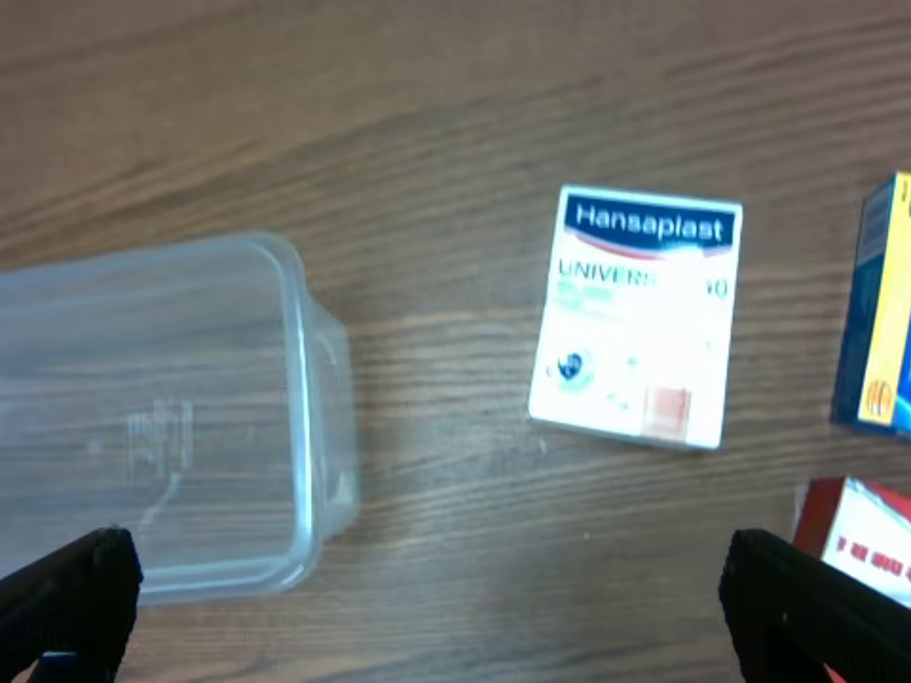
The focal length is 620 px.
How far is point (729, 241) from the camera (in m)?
0.267
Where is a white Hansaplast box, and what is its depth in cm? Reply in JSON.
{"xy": [644, 257], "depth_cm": 27.3}
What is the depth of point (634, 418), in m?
0.259
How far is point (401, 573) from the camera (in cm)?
29.8
